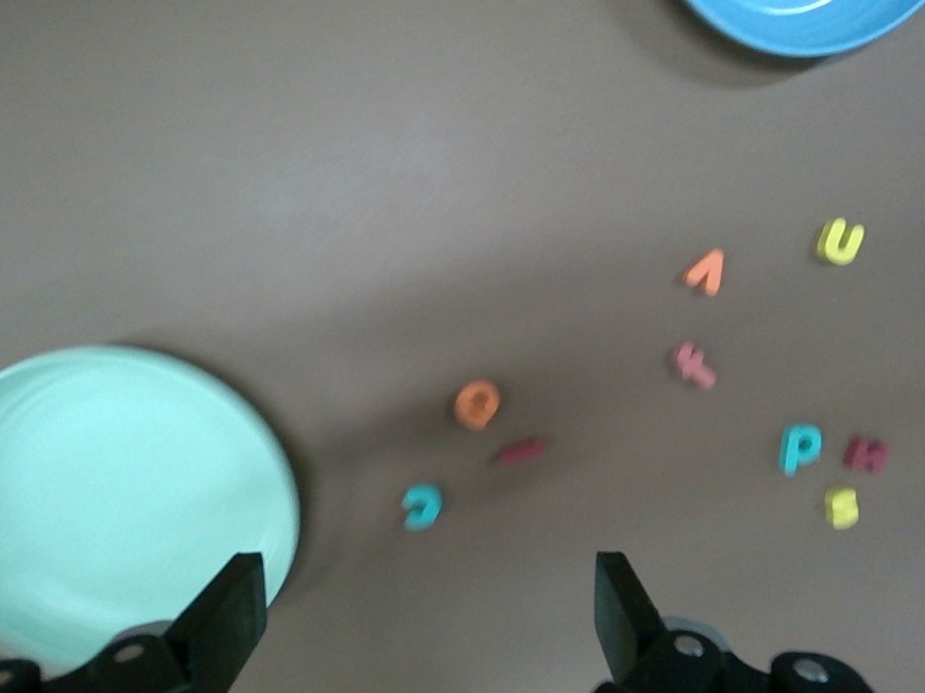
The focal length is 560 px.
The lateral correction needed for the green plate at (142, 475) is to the left.
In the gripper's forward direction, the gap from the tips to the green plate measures 16.1 cm.
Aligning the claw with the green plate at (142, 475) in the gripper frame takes 18.1 cm to the left and 2.4 cm down.
